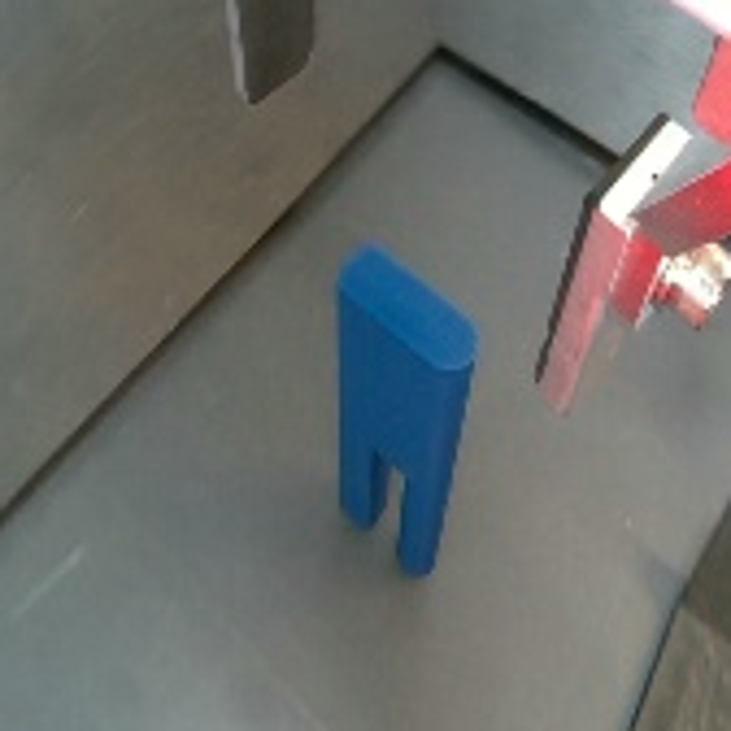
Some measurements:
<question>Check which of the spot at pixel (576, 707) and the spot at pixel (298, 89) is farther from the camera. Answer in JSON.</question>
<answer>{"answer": "spot at pixel (298, 89)"}</answer>
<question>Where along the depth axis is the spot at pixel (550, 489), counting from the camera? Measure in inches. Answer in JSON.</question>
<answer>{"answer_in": 10.5}</answer>
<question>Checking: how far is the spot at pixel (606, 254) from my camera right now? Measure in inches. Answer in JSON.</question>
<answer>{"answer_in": 4.1}</answer>
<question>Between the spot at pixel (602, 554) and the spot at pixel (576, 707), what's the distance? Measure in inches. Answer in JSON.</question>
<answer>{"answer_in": 1.8}</answer>
